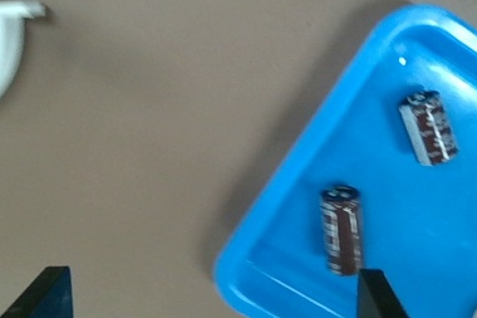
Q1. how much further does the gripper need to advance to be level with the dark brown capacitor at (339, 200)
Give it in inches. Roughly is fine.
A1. 7 inches or so.

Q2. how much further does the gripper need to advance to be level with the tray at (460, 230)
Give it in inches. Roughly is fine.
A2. 8 inches or so.

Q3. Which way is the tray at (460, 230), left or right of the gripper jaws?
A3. Confirmed: right.

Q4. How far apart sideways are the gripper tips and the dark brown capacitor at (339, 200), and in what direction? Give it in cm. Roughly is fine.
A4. Roughly 8 centimeters to the right for the dark brown capacitor at (339, 200).

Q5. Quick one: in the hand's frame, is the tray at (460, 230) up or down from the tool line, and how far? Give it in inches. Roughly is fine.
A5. In the gripper frame, the vertical correction needed to align with the tray at (460, 230) is 2 inches down.

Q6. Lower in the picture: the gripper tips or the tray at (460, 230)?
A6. In the picture, the gripper tips appear lower than the tray at (460, 230).

